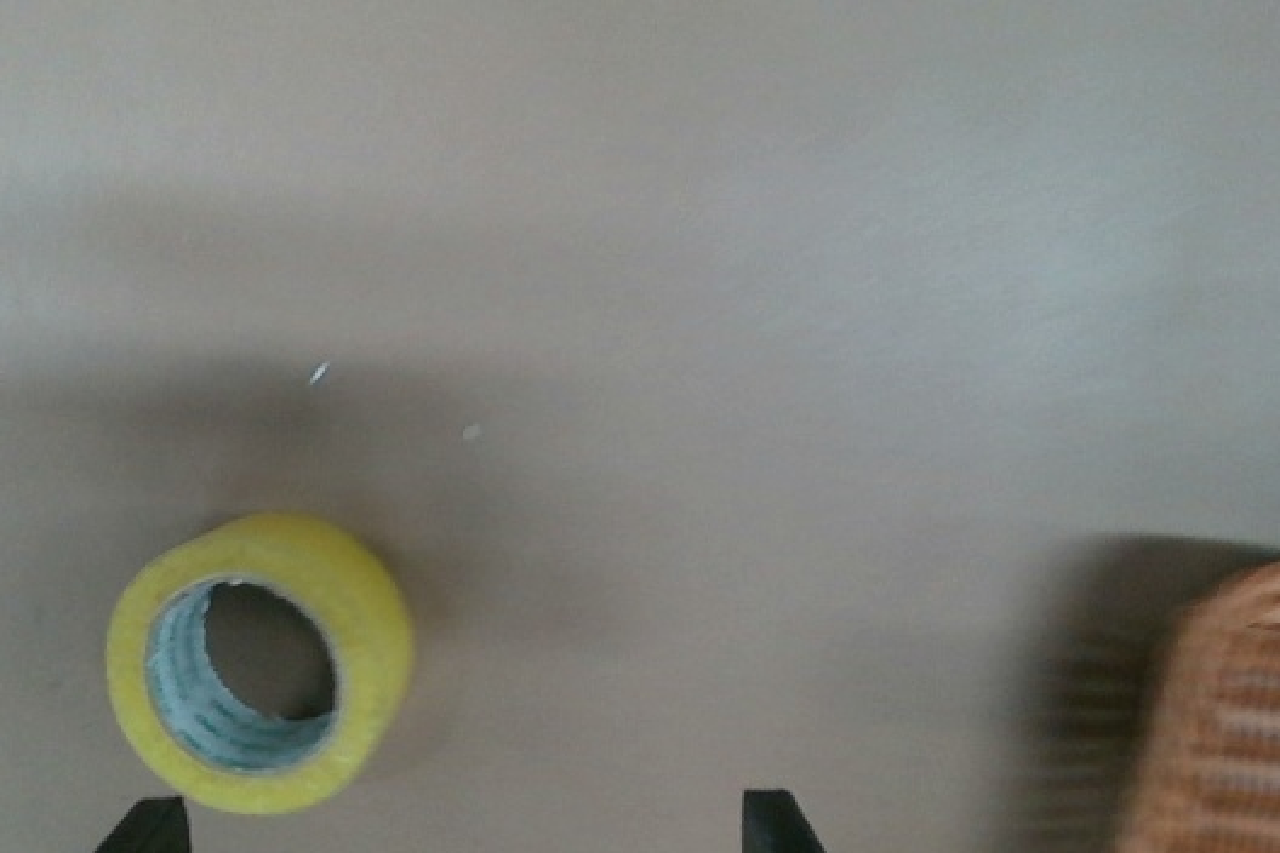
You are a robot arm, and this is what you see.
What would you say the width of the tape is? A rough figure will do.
About 11 centimetres across.

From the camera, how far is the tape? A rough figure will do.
About 35 centimetres.

